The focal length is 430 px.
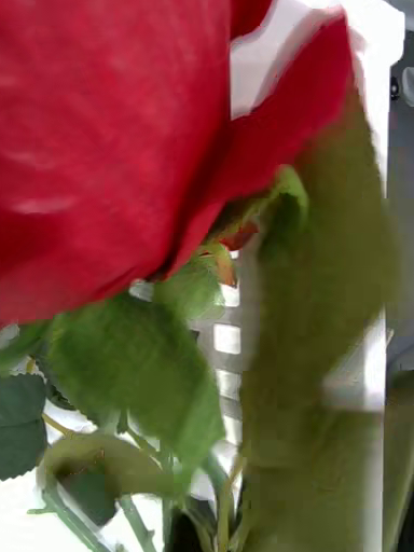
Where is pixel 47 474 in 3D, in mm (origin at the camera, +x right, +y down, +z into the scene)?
(-74, 93, 193)

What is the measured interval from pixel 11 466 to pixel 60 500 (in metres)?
0.03

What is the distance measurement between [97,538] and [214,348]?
11.4 cm

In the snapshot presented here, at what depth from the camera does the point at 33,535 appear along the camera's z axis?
193 millimetres

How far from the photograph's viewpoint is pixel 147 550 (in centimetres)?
22.5

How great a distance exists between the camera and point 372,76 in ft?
0.53

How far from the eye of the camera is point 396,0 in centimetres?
139.8

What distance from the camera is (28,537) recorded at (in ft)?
0.63

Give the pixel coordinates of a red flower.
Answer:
[96,118]

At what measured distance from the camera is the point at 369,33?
0.497ft

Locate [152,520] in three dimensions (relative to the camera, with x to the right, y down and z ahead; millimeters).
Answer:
(-30, 135, 226)

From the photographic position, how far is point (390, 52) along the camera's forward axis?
0.16 metres

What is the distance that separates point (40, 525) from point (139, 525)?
0.175 ft

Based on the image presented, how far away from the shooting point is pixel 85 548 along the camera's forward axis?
207 mm
